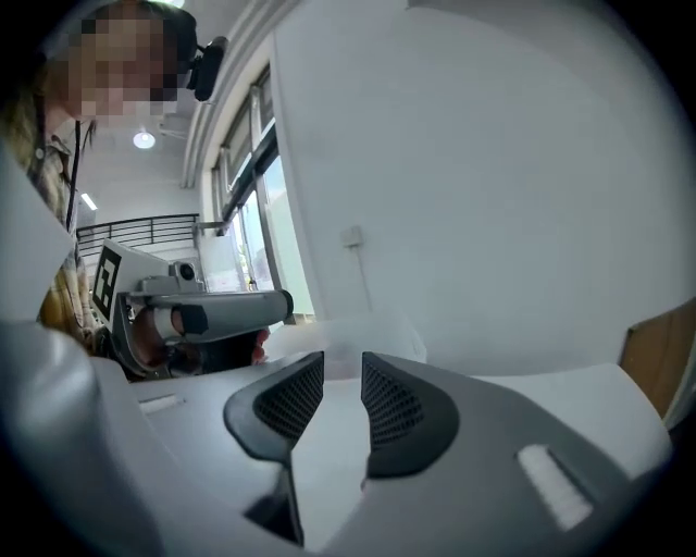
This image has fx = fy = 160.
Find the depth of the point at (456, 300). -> Around 19.4 in.
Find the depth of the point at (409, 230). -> Around 22.0 in.
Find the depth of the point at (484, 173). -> Around 14.5 in.
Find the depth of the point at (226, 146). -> Around 103.6 in.
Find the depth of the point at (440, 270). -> Around 20.2 in.
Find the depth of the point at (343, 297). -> Around 31.7 in.
